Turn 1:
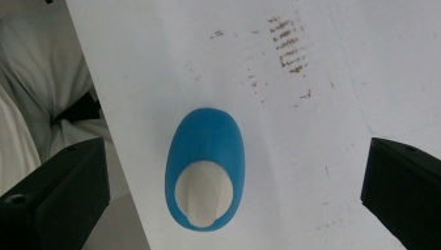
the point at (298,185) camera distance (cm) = 35.4
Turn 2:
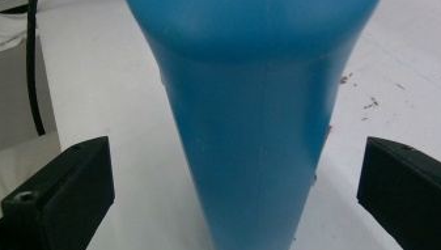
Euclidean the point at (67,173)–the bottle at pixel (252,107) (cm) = 5.1
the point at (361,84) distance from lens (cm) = 25.2
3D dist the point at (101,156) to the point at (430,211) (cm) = 9.3
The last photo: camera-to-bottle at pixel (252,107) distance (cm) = 5.6
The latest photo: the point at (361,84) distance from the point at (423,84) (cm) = 5.0
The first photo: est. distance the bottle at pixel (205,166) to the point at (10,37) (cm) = 47.3
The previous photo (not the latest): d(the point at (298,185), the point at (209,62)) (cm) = 18.7
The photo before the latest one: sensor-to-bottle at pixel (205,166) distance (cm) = 16.0
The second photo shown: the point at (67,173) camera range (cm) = 7.2
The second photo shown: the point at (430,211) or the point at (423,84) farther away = point at (423,84)
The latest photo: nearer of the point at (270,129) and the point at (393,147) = point at (270,129)
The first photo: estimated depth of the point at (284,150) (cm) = 35.3
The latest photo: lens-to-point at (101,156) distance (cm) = 8.9
